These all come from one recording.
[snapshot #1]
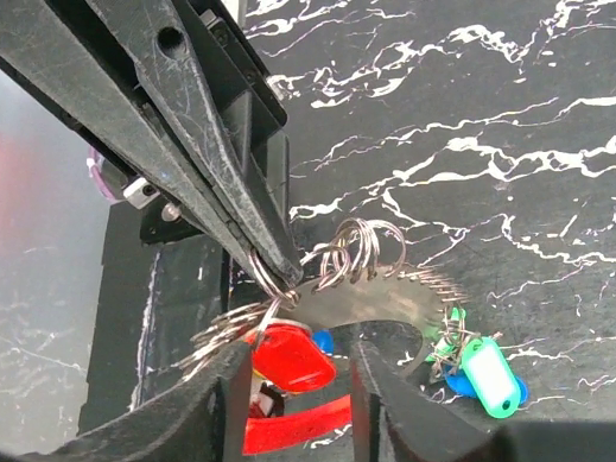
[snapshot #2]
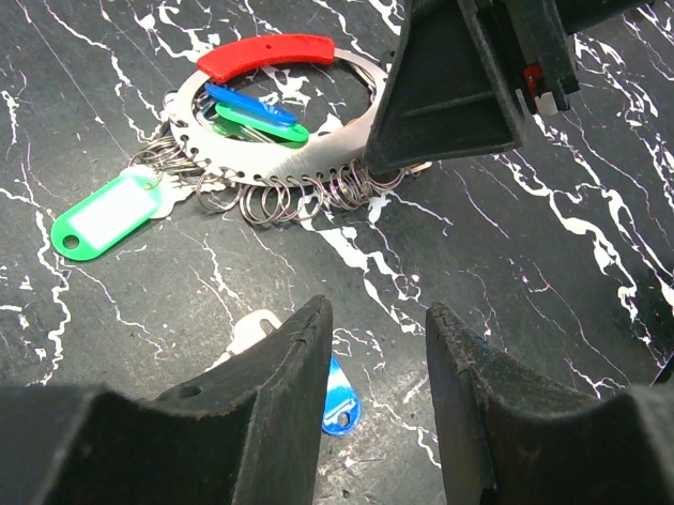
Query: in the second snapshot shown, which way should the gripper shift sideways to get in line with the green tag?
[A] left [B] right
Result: [A]
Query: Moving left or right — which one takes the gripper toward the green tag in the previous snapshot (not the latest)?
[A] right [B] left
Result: [A]
